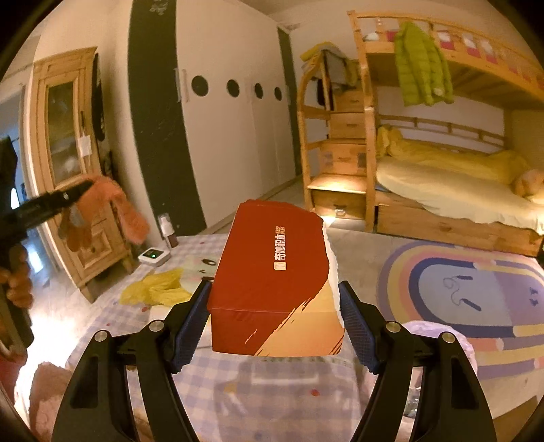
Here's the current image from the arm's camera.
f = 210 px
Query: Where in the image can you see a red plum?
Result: Red plum not visible.
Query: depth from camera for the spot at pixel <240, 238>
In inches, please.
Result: 6.0
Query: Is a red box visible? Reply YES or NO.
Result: YES.
